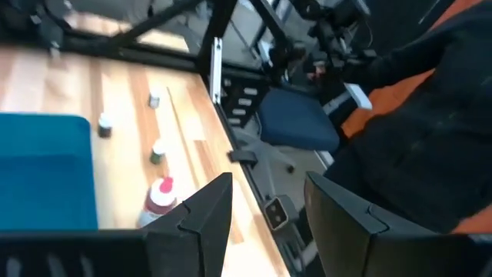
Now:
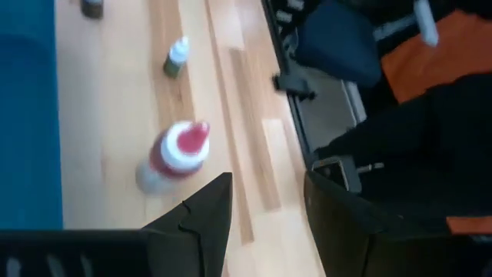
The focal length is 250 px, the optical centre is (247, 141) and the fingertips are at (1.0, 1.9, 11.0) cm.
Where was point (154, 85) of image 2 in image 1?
[145, 171]
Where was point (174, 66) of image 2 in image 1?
[157, 157]
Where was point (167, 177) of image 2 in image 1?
[155, 213]
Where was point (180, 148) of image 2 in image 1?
[161, 191]
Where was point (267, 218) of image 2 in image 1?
[236, 248]
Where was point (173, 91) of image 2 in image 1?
[158, 173]
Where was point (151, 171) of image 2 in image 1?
[145, 213]
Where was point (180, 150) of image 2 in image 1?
[161, 192]
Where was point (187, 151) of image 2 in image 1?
[165, 193]
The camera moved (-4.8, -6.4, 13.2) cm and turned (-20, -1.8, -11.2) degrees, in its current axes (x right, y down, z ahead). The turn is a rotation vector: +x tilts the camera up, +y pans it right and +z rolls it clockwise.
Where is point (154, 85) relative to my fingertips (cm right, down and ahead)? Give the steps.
In image 1: (145, 171)
Lens distortion: small
Without the rotation = (145, 171) rotated by (20, 1.8, 11.2) degrees = (156, 63)
Shift in y = 63 - 85 = -22 px
Pixels from centre = 63 - 141 = -78 px
Depth = (focal length * move down - pixels from centre * move ahead) / shift = (250 * (-6.4) - (-78) * 13.2) / (-22) = (-1600 - (-1029.6)) / (-22) = -570.4 / (-22) = 25.9 cm
Right of the camera = (x - centre x) * depth / focal length = (154 - 247) * 25.9 / 250 = -9.6 cm
Down from the camera = (y - centre y) * depth / focal length = (85 - 141) * 25.9 / 250 = -5.8 cm
From the fingertips = (right, down, depth) - fingertips = (-9.6, -5.8, 25.9) - (1.0, 1.9, 11.0) = (-10.6, -7.7, 14.9) cm
Would closing now pinch that exact spot? no
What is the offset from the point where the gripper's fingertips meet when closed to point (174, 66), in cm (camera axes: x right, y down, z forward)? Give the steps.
In image 1: (157, 157)
Lens distortion: small
Without the rotation = (157, 157) rotated by (20, 1.8, 11.2) degrees = (169, 50)
Shift in y = 50 - 66 = -16 px
Pixels from centre = 50 - 141 = -91 px
Depth = (focal length * move down - pixels from centre * move ahead) / shift = (250 * (-6.4) - (-91) * 13.2) / (-16) = (-1600 - (-1201.2)) / (-16) = -398.8 / (-16) = 24.9 cm
Right of the camera = (x - centre x) * depth / focal length = (174 - 247) * 24.9 / 250 = -7.3 cm
Down from the camera = (y - centre y) * depth / focal length = (66 - 141) * 24.9 / 250 = -7.5 cm
From the fingertips = (right, down, depth) - fingertips = (-7.3, -7.5, 24.9) - (1.0, 1.9, 11.0) = (-8.3, -9.4, 13.9) cm
Would closing now pinch that exact spot? no
